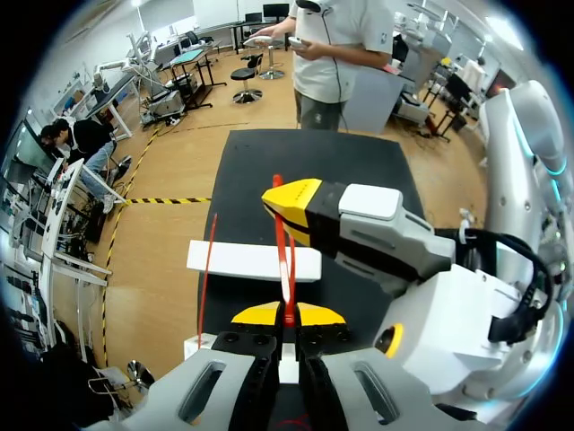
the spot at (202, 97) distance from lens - 1.9 meters
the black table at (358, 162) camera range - 0.6 meters
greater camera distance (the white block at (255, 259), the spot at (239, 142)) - the spot at (239, 142)
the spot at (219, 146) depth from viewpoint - 1.6 meters
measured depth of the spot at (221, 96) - 2.0 meters
